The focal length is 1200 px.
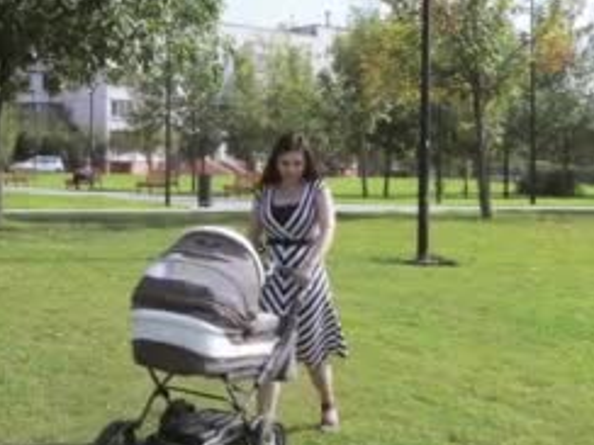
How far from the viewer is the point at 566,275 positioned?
17.2m

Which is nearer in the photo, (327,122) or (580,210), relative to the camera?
(580,210)

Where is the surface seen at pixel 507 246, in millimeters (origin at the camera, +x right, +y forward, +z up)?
(3859, 22415, -449)

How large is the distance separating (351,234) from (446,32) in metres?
11.0

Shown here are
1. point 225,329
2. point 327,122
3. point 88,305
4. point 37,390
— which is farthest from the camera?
point 327,122

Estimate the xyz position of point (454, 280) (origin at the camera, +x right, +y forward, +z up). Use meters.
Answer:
(2.07, 16.06, -0.77)

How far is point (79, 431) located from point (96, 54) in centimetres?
1556

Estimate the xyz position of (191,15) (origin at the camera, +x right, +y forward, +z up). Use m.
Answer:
(-2.08, 23.53, 4.06)

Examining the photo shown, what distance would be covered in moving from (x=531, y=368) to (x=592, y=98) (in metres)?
62.1

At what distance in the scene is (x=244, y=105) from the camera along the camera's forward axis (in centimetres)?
6448

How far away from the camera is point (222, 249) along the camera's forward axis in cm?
571

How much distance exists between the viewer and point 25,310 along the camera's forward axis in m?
11.5

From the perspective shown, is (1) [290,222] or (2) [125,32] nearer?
(1) [290,222]

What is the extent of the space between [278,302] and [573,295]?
29.6 feet

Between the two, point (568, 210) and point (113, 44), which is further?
point (568, 210)

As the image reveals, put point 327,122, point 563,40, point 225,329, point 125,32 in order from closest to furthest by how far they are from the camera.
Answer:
point 225,329 < point 125,32 < point 563,40 < point 327,122

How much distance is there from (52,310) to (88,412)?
14.1 ft

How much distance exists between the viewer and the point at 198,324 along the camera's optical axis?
5.43m

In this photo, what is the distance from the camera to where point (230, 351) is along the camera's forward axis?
5535 millimetres

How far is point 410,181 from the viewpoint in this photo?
258ft

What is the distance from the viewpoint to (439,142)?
5832 cm

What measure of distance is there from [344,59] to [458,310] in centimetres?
4796

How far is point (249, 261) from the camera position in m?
5.71
